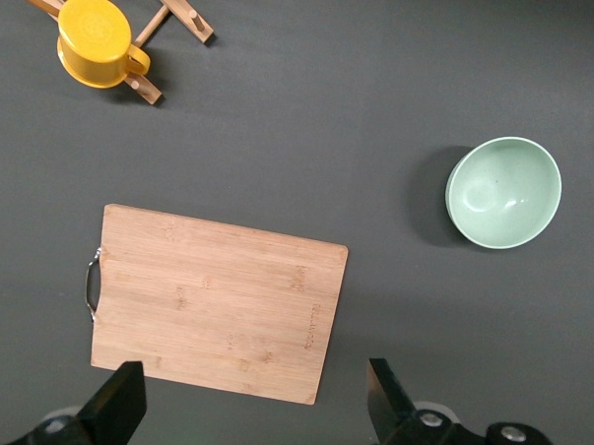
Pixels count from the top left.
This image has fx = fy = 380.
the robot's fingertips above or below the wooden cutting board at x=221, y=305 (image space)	below
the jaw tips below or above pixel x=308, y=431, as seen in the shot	above
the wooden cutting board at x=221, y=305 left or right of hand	left
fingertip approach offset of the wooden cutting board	14 inches
